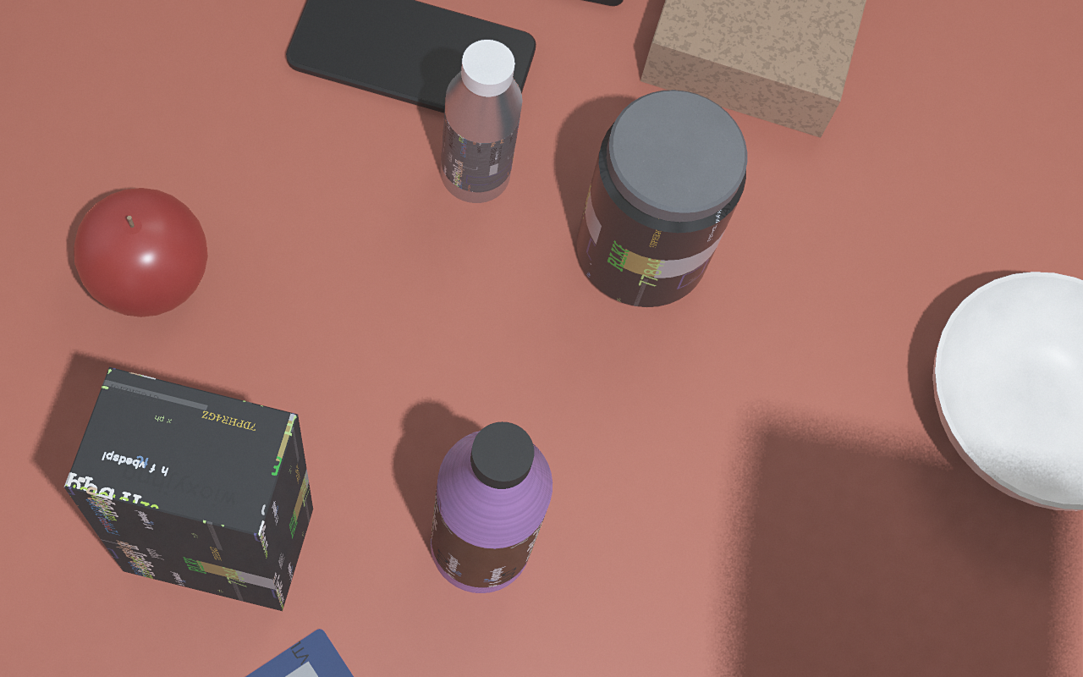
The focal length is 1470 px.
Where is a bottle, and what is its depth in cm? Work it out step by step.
Location: (481, 123)
Endpoints: (444, 118), (518, 124)
Span in pixels = sqrt((518 - 444)**2 + (124 - 118)**2) = 74 px
Physical span ~ 4.4 cm
Depth = focal length * physical span / span in pixels = 1470 * 4.4 / 74 = 87.4 cm
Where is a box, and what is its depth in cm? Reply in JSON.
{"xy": [195, 487], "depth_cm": 68.8}
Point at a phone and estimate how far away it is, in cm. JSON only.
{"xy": [396, 46], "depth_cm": 97.9}
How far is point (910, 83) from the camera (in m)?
1.019
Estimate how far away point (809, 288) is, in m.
0.950
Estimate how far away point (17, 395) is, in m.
0.871
